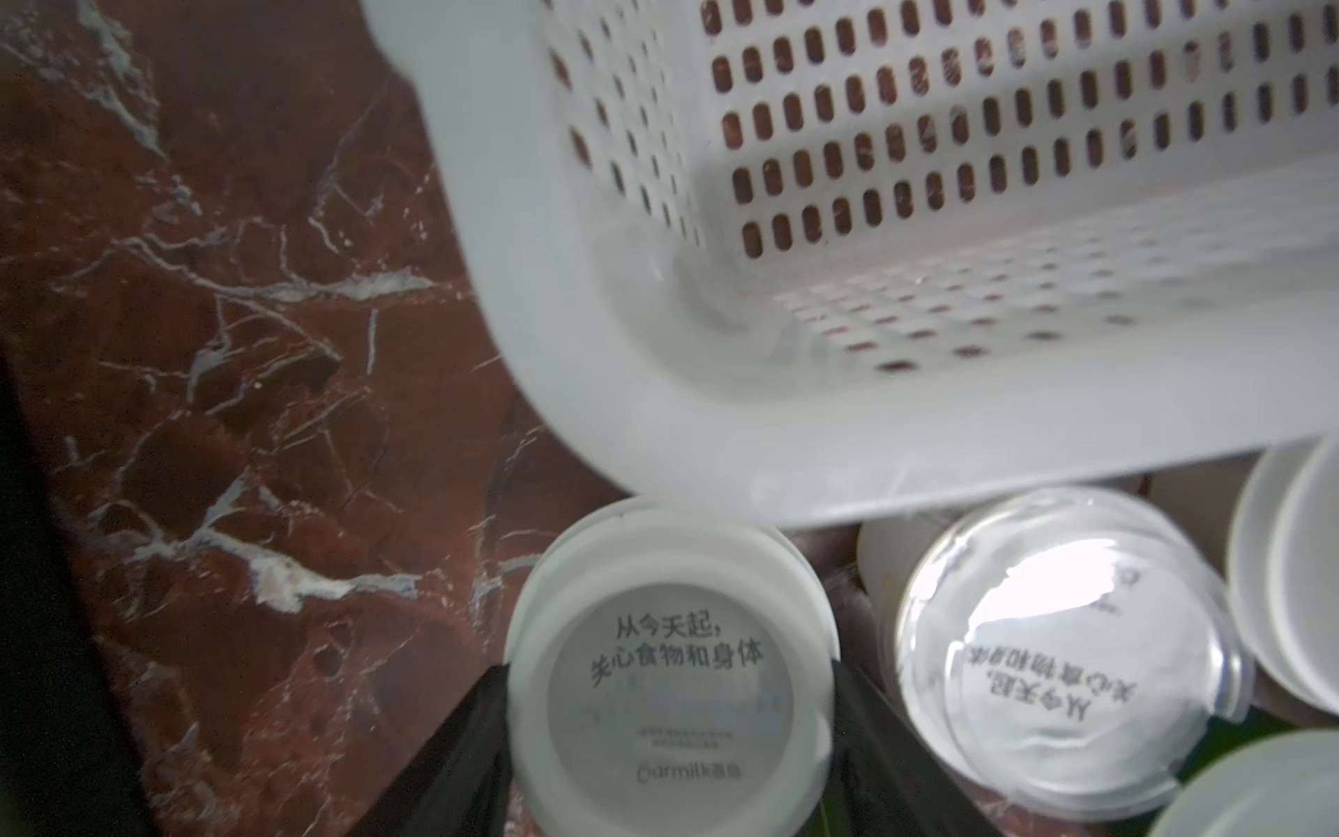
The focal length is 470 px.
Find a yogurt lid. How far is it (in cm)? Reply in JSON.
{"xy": [1071, 652], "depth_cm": 10.8}
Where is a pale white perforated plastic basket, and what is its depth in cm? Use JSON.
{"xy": [876, 257], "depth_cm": 14.8}
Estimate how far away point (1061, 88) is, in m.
0.14
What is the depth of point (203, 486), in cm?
17.7
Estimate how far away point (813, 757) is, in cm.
8.6
